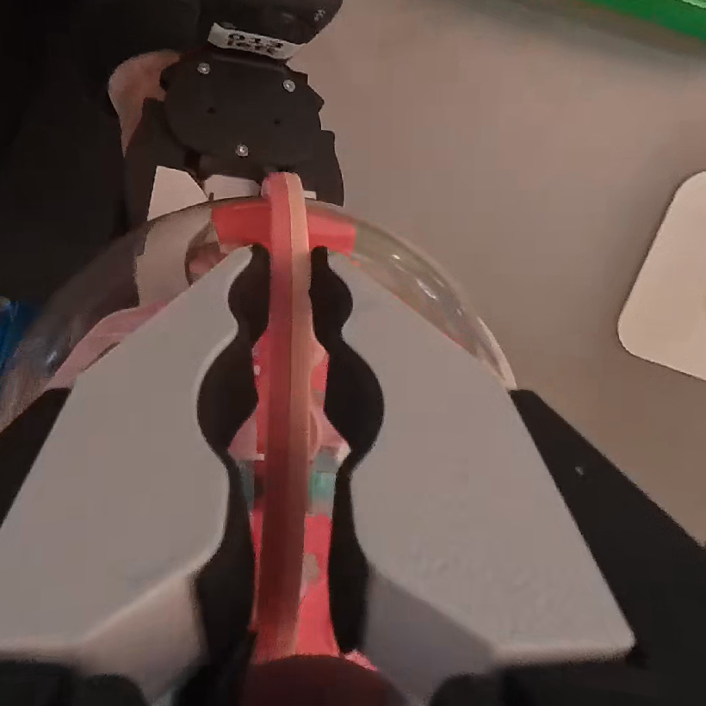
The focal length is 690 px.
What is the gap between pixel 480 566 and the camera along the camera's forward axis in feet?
0.241

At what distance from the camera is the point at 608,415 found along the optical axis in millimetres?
664

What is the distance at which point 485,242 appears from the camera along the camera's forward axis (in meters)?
0.602

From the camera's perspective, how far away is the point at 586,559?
75 mm

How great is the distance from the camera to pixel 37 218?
0.541 meters

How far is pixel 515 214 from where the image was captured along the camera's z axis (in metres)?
0.599

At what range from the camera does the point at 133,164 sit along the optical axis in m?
0.288
